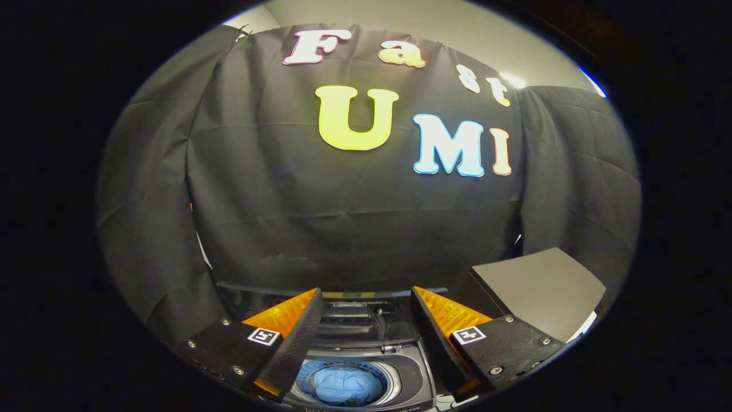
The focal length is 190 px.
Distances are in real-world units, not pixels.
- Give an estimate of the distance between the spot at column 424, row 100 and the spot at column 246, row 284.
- A straight line from the spot at column 424, row 100 to the spot at column 246, row 284 would be 1.179 m long.
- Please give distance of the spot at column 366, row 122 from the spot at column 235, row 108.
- From the spot at column 366, row 122 to the spot at column 235, row 108 it is 0.507 m.
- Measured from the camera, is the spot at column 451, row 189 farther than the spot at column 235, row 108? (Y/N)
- Y
